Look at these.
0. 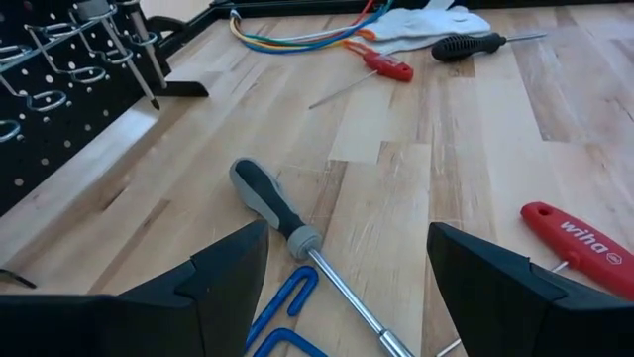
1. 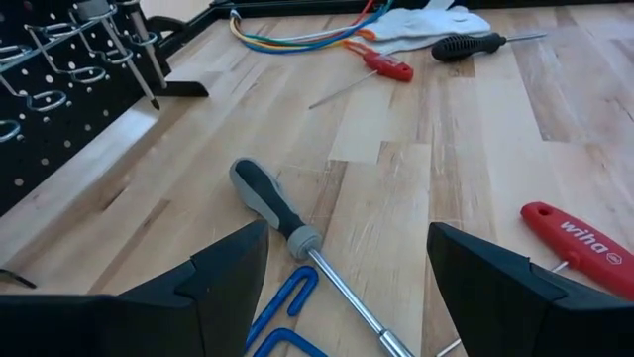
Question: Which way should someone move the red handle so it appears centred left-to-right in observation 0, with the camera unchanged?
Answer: left

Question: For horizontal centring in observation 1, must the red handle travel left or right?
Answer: left

